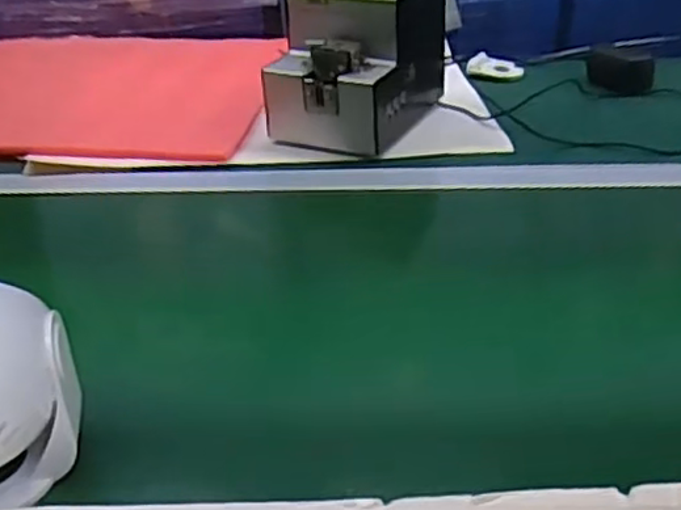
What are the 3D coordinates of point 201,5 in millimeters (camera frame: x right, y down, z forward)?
(-197, -353, 1126)

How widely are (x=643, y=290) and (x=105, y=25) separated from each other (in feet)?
2.803

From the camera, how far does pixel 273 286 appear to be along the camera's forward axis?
1.255 metres

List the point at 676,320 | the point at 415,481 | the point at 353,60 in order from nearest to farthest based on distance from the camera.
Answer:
the point at 353,60, the point at 676,320, the point at 415,481

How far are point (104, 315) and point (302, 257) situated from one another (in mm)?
311

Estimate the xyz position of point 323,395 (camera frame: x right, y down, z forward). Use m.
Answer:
(-0.027, 0.221, 1.251)

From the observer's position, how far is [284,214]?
4.090ft

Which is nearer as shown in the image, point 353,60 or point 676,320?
point 353,60

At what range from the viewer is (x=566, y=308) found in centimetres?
118.0

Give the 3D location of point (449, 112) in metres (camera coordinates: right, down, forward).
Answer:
(0.120, -0.157, 0.865)

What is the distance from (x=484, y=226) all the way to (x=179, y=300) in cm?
48.4

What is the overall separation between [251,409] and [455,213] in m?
0.443

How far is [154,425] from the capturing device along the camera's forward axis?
1.212 meters

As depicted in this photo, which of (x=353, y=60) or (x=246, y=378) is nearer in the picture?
(x=353, y=60)

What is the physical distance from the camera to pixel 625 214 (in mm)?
1144

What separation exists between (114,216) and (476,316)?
1.854 feet

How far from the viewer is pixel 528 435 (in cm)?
118.4

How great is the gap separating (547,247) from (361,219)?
0.956ft

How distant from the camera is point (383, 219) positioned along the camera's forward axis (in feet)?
4.124

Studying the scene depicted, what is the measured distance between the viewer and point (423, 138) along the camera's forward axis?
811 millimetres

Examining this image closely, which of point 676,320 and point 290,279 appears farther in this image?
point 290,279

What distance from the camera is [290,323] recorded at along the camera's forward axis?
125.8 centimetres

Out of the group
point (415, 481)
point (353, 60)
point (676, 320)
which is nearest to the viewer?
point (353, 60)
